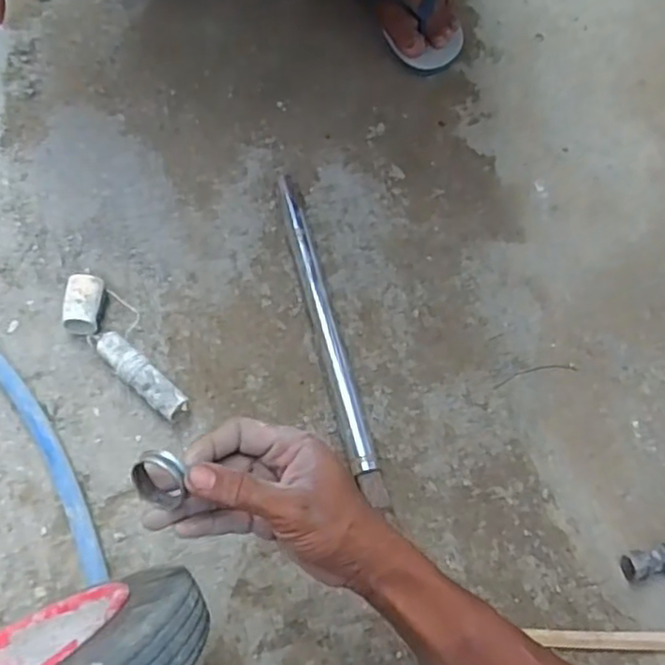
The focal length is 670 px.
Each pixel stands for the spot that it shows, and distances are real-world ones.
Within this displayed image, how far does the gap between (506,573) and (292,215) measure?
15.60 inches

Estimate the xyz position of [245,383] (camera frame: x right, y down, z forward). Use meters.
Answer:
(-0.082, 0.049, 0.634)

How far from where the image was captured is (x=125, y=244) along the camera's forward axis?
0.70 m

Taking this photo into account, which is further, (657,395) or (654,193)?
(654,193)

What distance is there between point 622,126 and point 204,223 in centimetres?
49.7

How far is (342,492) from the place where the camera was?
39.1 centimetres

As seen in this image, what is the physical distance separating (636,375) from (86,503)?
1.695ft

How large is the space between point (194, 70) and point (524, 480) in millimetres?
601

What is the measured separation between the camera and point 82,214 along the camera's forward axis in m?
0.71

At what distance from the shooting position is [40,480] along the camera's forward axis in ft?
1.93

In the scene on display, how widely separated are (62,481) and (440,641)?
0.36 meters

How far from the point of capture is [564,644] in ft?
1.73

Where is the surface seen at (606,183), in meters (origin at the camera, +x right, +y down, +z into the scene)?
(0.303, -0.165, 0.748)

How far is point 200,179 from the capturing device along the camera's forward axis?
74.1 cm

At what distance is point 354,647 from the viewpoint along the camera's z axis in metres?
0.53

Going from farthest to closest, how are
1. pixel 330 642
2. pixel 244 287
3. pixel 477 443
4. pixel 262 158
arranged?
pixel 262 158 → pixel 244 287 → pixel 477 443 → pixel 330 642

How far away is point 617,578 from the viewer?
0.56 meters

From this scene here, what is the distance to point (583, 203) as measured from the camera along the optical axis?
2.421 ft

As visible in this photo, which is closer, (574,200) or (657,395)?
(657,395)

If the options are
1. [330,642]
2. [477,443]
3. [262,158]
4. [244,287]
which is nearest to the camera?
[330,642]

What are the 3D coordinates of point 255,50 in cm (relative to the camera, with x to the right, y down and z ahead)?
(-9.5, -34.6, 83.5)

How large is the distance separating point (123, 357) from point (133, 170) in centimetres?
24.0
